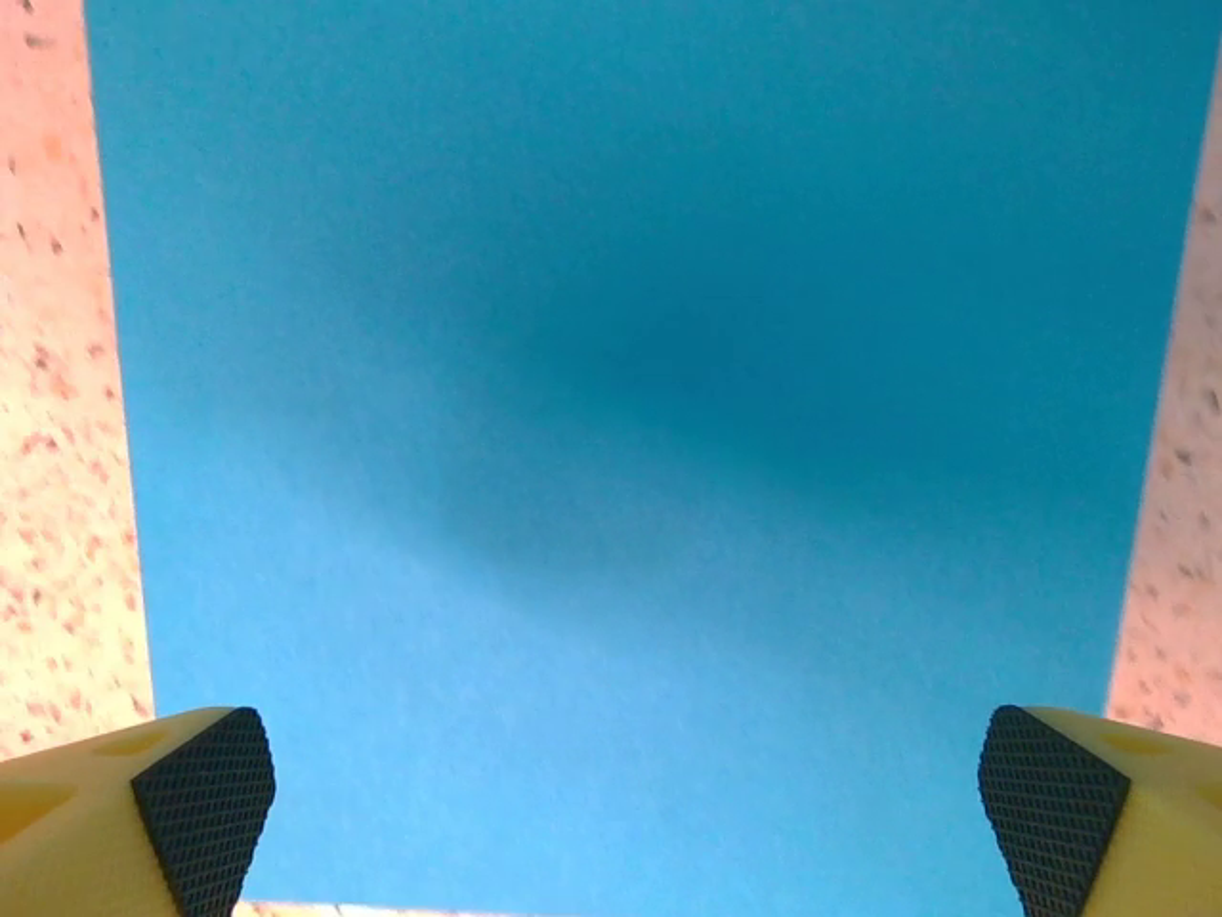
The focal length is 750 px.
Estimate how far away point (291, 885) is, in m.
0.16
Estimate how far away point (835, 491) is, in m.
0.14
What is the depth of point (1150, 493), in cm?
13.6
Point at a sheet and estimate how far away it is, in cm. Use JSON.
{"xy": [631, 383], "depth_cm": 13.5}
